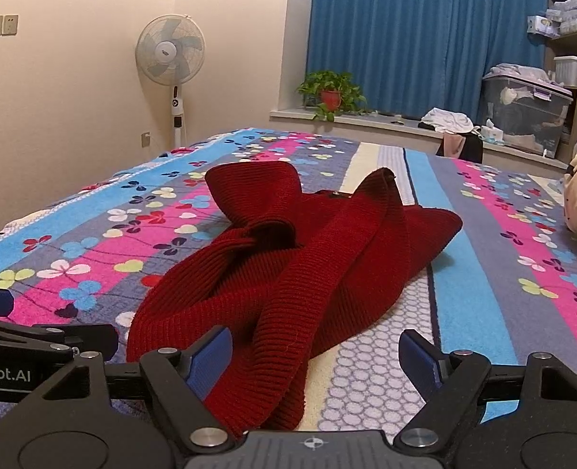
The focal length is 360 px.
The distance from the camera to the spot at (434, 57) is 7.4 ft.
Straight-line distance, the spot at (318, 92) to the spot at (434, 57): 3.1 ft.
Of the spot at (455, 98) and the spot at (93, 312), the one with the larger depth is the spot at (455, 98).
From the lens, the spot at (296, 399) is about 0.9 ft away.
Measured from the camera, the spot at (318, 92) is 7.1 ft away.
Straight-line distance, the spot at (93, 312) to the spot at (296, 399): 0.9 ft.
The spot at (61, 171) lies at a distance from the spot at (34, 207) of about 0.8 ft.
